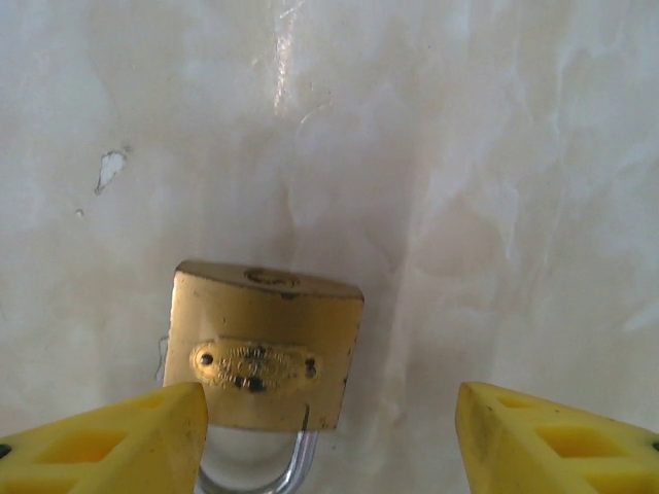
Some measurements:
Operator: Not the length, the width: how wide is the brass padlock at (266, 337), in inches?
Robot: I'd put it at 1.8 inches.
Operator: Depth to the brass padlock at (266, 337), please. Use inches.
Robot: That's 3.9 inches.
